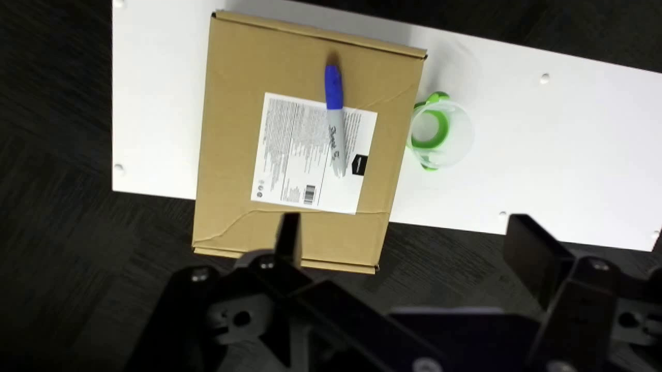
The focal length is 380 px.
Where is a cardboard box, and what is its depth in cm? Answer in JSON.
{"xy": [232, 144], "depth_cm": 46.2}
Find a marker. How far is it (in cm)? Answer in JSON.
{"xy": [335, 122], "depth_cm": 45.2}
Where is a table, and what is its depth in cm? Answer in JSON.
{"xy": [558, 150], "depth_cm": 60.1}
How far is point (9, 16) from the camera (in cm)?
100.8
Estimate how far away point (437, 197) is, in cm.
60.2
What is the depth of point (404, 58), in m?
0.453
